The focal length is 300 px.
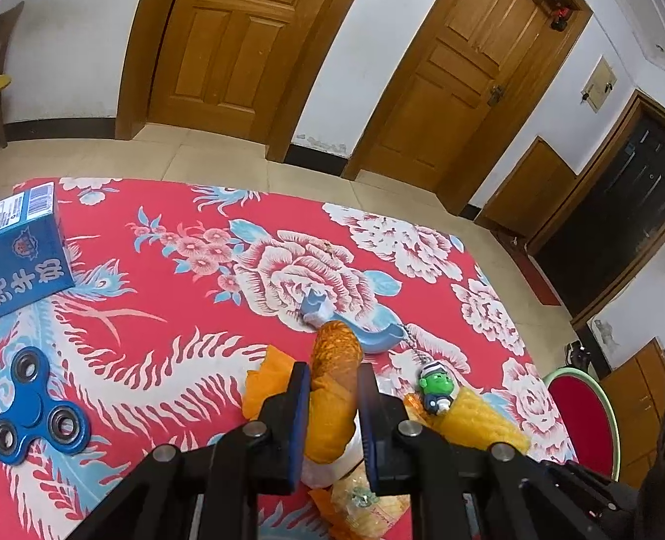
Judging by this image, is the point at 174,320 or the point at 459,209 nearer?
the point at 174,320

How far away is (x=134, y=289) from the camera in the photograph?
174mm

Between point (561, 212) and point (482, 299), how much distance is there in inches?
102.03

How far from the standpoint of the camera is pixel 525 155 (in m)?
1.763

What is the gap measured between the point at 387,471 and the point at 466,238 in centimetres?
207.6

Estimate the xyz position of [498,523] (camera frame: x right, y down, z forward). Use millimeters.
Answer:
(36, 53, 40)

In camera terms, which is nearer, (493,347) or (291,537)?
(291,537)

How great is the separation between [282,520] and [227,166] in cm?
150.9

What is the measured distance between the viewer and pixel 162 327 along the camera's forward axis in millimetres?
165

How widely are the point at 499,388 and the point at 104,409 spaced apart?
310 mm

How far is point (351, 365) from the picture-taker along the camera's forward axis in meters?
0.119

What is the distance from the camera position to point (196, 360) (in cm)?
16.0

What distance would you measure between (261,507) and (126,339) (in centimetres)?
12.3

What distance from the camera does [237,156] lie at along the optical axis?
148.3 centimetres

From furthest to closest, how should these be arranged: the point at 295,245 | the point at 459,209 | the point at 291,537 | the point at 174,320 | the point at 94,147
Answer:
the point at 459,209, the point at 94,147, the point at 295,245, the point at 174,320, the point at 291,537

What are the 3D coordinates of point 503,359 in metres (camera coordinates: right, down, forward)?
(0.180, 0.091, 0.271)

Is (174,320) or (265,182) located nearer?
(174,320)

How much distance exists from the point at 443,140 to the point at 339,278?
2.044 meters

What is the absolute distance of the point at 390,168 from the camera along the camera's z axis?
2.014m

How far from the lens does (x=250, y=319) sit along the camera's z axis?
0.645ft

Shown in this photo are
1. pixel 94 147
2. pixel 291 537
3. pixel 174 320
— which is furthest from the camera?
pixel 94 147

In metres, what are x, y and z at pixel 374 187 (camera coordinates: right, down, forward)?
(0.257, -0.519, 1.835)

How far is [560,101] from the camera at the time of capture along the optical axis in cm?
143.3
